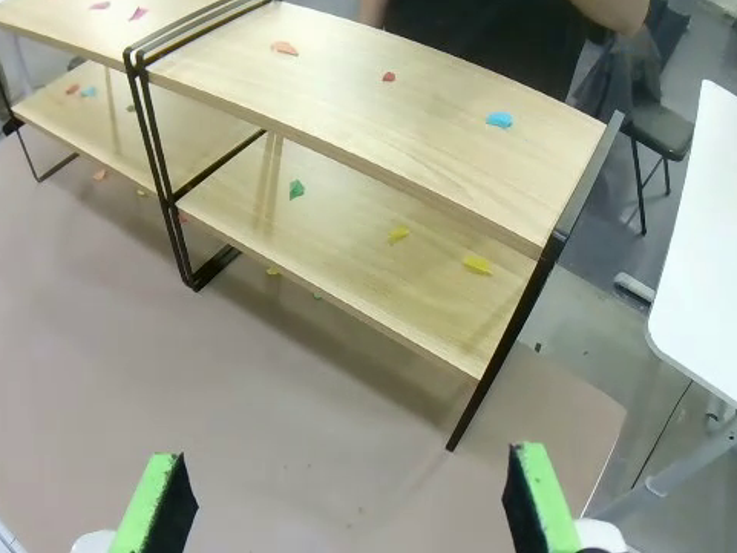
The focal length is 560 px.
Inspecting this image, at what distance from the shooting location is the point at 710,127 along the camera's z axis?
4.056 ft

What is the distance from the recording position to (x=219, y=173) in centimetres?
65.0

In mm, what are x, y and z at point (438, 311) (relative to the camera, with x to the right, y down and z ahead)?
(70, 34, 546)

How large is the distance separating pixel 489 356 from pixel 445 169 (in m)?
0.201

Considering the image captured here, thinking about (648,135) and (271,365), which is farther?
(648,135)

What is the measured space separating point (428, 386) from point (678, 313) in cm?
46.7

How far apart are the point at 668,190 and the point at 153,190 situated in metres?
2.394

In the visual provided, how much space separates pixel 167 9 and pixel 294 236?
304mm

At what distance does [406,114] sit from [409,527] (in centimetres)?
42.2

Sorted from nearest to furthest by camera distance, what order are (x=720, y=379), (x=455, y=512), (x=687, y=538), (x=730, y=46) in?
1. (x=455, y=512)
2. (x=720, y=379)
3. (x=687, y=538)
4. (x=730, y=46)

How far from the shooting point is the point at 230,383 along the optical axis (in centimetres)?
64.8

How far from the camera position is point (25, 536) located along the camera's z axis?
49.1cm

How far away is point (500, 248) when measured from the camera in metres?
0.602

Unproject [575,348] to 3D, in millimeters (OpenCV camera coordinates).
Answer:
(692, 229, 1746)

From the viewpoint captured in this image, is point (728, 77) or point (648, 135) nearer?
point (648, 135)

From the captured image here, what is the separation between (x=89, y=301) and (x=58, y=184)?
287 millimetres

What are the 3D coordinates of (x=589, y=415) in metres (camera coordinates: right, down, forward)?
(0.289, 0.175, 0.662)

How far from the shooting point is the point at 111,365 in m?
0.646

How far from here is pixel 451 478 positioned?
598mm

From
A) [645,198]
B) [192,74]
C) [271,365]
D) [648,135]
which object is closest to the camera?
[192,74]

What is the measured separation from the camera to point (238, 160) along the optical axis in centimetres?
66.8

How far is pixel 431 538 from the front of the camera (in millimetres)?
551

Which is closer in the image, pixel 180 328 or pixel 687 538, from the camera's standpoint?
pixel 180 328
